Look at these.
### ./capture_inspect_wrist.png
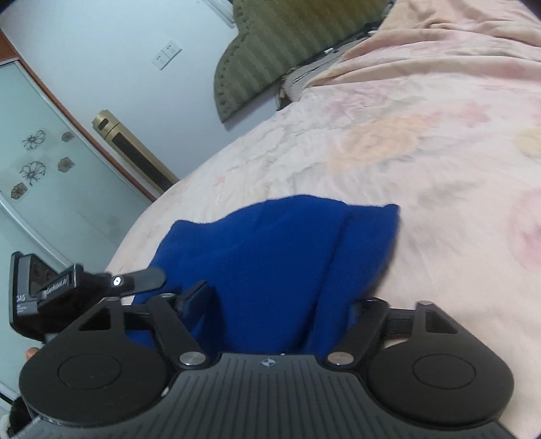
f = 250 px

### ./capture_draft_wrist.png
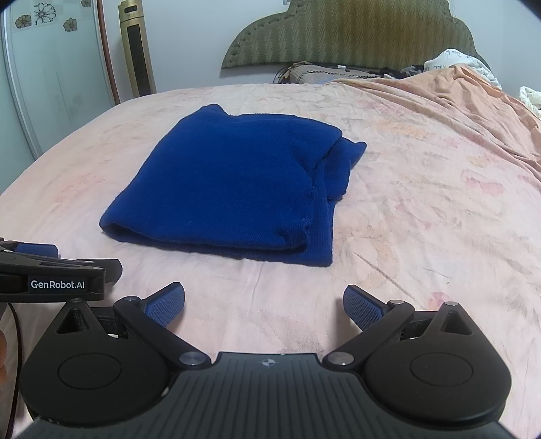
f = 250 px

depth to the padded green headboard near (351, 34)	1084 millimeters
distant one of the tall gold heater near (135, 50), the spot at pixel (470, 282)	the tall gold heater near (135, 50)
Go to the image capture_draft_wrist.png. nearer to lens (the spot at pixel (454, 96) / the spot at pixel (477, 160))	the spot at pixel (477, 160)
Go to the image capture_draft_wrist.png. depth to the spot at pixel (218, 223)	196 millimeters
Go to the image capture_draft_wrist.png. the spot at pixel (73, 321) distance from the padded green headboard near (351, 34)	1630 millimeters
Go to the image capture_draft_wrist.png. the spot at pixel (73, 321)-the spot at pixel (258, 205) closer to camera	the spot at pixel (73, 321)
